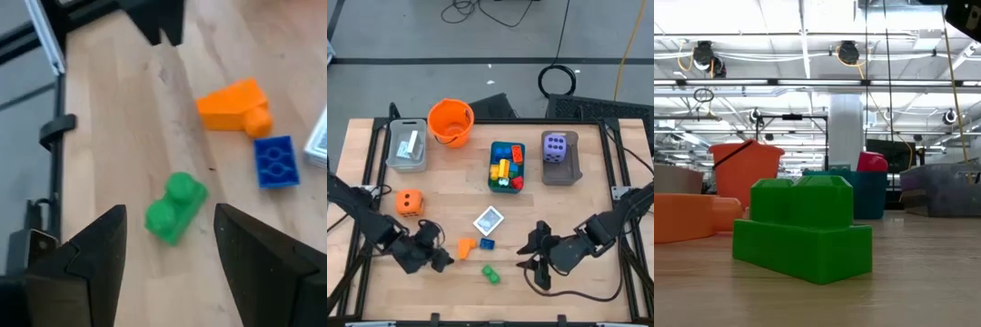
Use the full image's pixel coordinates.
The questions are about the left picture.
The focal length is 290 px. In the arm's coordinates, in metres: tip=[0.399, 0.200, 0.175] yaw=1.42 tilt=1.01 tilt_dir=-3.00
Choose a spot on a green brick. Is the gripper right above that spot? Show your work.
Green brick: pixel (174, 209)
Where the gripper would land: (240, 293)
Gap right in the picture ≈ -0.042 m
Gap up in the picture ≈ 0.068 m
Picture right, in the arm's axes = (cos(yaw), sin(yaw)) = (cos(1.42), sin(1.42)) = (0.150, 0.989)
Picture up, in the arm's axes = (-sin(yaw), cos(yaw)) = (-0.989, 0.150)
Move = gap right · picture right + gap up · picture up = -0.042 · (0.150, 0.989) + 0.068 · (-0.989, 0.150) = (-0.074, -0.031) m
Target = tip + move = (0.399, 0.200) + (-0.074, -0.031) = (0.325, 0.169) m
Distance to move = √((-0.074)² + (-0.031)²) = 0.080 m
Lined up (within 0.02 m)? 0.080 ≥ 0.02, so no
